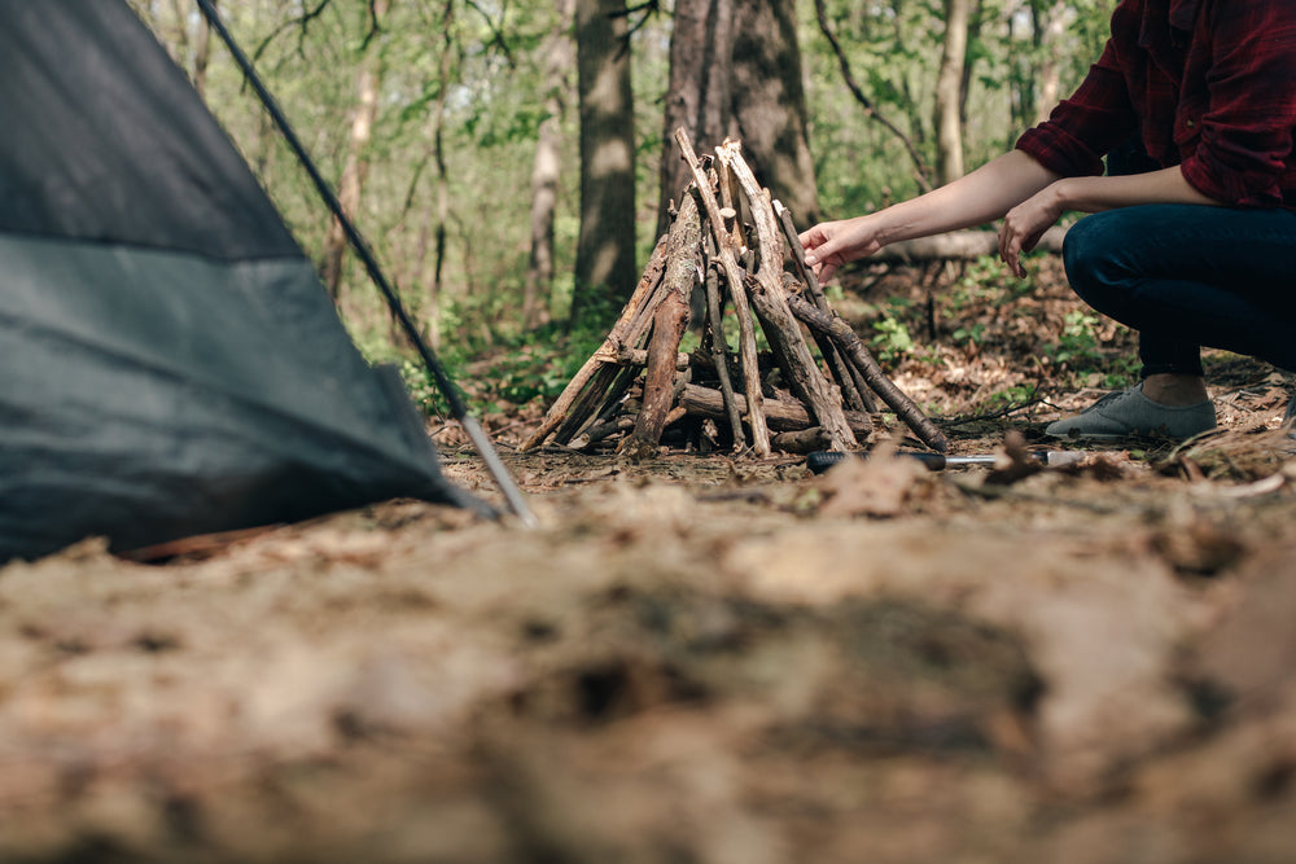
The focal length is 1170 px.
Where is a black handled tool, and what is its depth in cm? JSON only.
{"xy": [941, 460], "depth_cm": 147.5}
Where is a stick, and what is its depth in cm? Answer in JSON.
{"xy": [735, 293], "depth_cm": 187.0}
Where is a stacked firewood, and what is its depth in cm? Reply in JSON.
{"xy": [717, 375], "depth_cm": 193.2}
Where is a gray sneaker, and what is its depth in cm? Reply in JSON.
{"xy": [1134, 419], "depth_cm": 185.0}
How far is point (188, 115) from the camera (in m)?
1.20
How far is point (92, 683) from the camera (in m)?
0.89
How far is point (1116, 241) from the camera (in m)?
1.63
